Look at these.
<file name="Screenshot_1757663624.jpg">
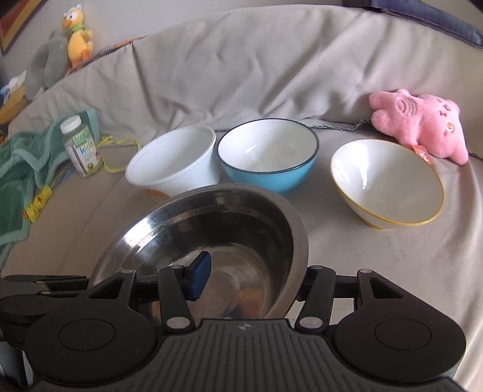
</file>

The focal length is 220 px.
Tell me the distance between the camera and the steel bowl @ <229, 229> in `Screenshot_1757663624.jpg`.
approximately 16.2 cm
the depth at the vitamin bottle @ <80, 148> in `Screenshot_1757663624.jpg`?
approximately 43.3 cm
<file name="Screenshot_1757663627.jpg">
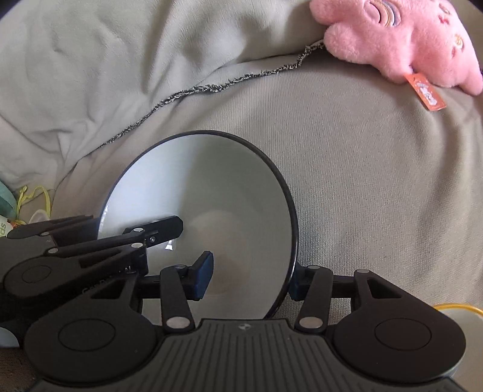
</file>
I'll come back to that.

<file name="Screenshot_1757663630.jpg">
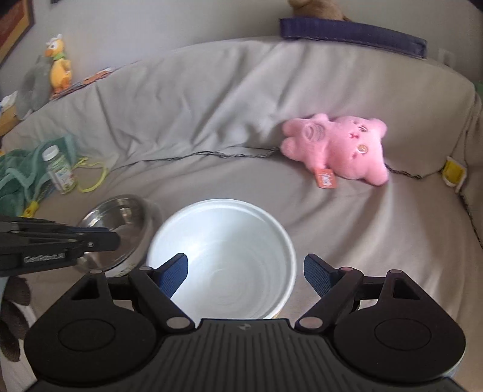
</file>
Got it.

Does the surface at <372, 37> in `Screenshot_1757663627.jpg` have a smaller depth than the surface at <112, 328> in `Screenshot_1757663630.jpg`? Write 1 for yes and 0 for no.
0
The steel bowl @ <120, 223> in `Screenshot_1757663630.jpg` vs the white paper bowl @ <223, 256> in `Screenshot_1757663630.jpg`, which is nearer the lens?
the white paper bowl
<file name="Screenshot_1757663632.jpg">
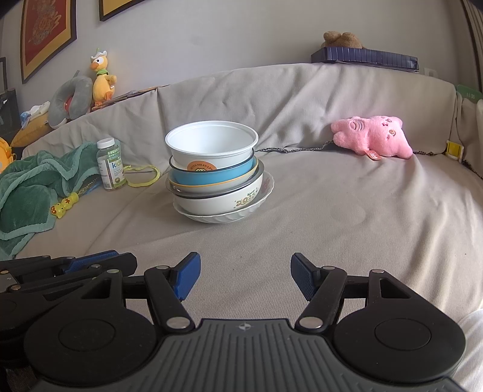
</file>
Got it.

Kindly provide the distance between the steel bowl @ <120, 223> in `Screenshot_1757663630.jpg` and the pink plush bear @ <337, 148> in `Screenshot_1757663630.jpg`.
approximately 45.4 cm
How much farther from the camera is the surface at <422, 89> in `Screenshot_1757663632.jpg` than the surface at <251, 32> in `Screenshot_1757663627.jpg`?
30.4 cm
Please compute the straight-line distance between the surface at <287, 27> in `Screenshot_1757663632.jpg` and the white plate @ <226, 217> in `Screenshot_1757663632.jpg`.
approximately 84.6 cm
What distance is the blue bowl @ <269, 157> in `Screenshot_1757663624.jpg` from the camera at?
approximately 36.0 cm
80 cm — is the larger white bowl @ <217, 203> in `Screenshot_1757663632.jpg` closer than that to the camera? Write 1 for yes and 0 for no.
1
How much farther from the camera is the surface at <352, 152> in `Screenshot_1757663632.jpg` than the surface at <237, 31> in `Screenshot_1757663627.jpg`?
38.0 cm
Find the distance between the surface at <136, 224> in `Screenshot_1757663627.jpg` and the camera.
approximately 14.3 cm
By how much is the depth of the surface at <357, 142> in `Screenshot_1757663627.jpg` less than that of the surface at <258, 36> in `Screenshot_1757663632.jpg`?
55.4 cm
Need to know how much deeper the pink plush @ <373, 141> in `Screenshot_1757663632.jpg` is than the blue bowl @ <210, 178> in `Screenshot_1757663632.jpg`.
approximately 22.5 cm
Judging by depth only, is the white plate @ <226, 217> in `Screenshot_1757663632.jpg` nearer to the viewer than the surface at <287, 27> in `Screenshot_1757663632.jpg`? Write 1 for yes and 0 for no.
1
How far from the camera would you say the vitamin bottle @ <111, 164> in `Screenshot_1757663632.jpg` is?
approximately 59.5 cm
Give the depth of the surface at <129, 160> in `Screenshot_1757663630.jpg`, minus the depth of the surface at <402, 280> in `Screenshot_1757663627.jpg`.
49.4 cm
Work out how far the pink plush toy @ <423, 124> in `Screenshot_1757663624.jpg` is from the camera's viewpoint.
approximately 31.7 cm
